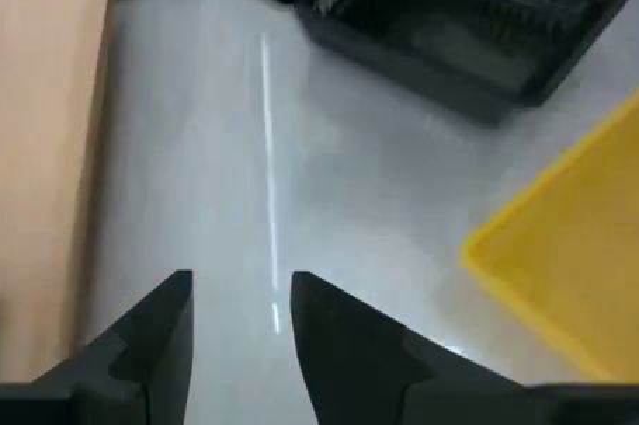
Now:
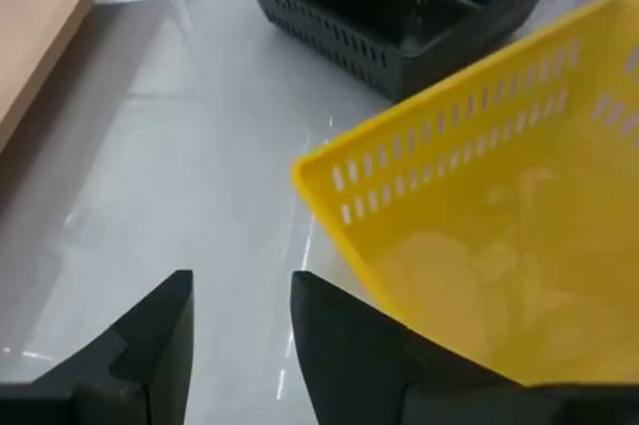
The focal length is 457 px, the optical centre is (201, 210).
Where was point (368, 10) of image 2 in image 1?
[415, 14]
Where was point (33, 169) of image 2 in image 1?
[105, 253]
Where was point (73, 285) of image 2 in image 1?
[209, 377]
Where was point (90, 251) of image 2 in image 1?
[212, 337]
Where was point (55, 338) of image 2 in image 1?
out of view
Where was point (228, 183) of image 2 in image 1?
[333, 236]
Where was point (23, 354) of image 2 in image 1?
out of view
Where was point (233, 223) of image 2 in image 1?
[356, 280]
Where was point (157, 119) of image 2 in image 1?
[225, 174]
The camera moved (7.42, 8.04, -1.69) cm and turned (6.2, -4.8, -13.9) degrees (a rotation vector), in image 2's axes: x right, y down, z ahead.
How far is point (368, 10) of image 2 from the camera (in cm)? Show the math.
Match in image 1: (415, 14)
Lens distortion: small
Corrected for the turn = (415, 14) rotated by (-6.2, 4.8, 13.9) degrees = (491, 123)
Shift in x = 491 - 368 = 123 px
Pixels from centre = 491 - 201 = 290 px
Depth = (focal length * move right - pixels from centre * move ahead) / shift = (457 * 7.42 - 290 * (-1.69)) / 123 = (3390.94 - (-490.1)) / 123 = 3881.04 / 123 = 31.6 cm
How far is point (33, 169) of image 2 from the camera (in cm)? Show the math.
Match in image 1: (105, 253)
Lens distortion: small
Corrected for the turn = (105, 253) rotated by (-6.2, 4.8, 13.9) degrees = (130, 282)
Shift in y = 282 - 169 = 113 px
Pixels from centre = 282 - 210 = 72 px
Depth = (focal length * move down - pixels from centre * move ahead) / shift = (457 * 8.04 - 72 * (-1.69)) / 113 = (3674.28 - (-121.68)) / 113 = 3795.96 / 113 = 33.6 cm
